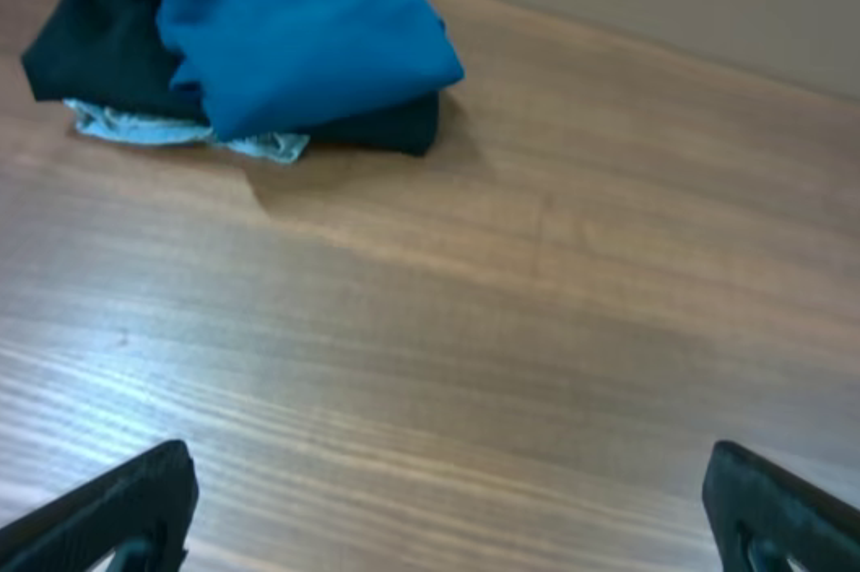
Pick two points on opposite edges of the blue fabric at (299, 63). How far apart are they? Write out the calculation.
Actual size ~ 19.0 cm
Edge pixels: (182, 63), (459, 63)
Apparent size = 459 - 182 = 277 px
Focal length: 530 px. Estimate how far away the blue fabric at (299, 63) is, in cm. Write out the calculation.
Distance from the camera = focal length * actual size / apparent size = 530 * 19.0 / 277 = 36.4 cm
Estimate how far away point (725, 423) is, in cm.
37.8
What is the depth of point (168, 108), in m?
0.366
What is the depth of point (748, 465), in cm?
8.2
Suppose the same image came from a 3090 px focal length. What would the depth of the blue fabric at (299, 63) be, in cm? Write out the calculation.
Distance from the camera = focal length * actual size / apparent size = 3090 * 19.0 / 277 = 211.9 cm
